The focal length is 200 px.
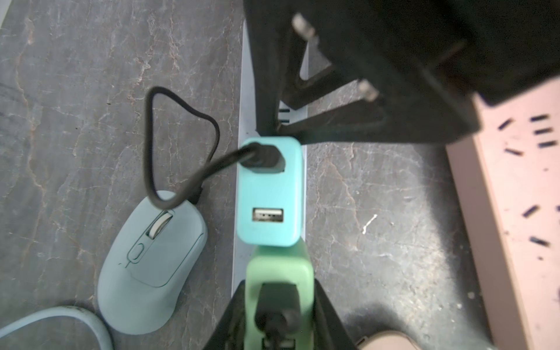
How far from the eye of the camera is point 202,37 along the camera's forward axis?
0.576 ft

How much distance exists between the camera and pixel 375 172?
13.8 centimetres

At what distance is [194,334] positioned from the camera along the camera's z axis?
0.512 ft

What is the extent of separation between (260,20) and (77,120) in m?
0.25

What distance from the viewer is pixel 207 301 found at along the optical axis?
0.16 metres

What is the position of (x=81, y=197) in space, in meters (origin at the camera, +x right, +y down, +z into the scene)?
(-0.190, 0.019, 0.190)

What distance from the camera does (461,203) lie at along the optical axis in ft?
0.40

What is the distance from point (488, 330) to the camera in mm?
119

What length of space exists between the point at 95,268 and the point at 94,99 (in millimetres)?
153

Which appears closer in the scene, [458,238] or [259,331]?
[259,331]

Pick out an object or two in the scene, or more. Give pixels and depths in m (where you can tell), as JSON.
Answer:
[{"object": "teal charger", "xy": [269, 193], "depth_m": 0.076}, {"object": "pink strip", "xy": [515, 197]}, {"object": "green adapter", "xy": [278, 267], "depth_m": 0.072}, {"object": "mouse", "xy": [152, 260], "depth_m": 0.131}]

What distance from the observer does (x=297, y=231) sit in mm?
75

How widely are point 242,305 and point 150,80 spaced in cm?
20.0

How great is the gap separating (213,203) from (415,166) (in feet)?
0.50

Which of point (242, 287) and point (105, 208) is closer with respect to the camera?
point (242, 287)

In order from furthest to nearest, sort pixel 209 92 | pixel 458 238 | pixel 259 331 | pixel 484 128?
1. pixel 209 92
2. pixel 458 238
3. pixel 484 128
4. pixel 259 331

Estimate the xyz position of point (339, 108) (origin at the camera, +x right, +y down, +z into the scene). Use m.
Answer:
(0.024, -0.025, 0.077)

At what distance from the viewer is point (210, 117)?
16.7 centimetres
